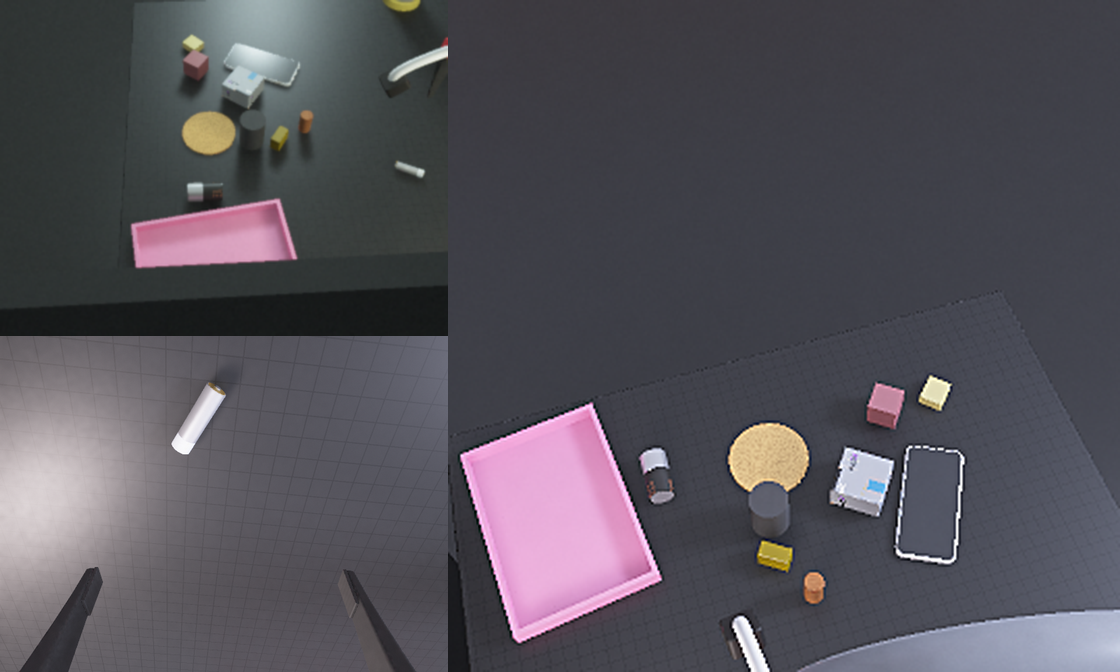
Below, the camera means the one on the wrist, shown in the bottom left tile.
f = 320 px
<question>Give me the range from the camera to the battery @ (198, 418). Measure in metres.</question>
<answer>Close to 0.212m.</answer>
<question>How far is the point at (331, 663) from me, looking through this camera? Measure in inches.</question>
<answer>Close to 15.8in.</answer>
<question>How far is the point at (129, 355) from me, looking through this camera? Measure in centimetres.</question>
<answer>The camera is 20.5cm from the point at (129, 355).</answer>
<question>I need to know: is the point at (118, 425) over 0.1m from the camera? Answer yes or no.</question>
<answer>Yes</answer>
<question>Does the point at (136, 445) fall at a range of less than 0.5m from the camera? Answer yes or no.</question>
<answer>Yes</answer>
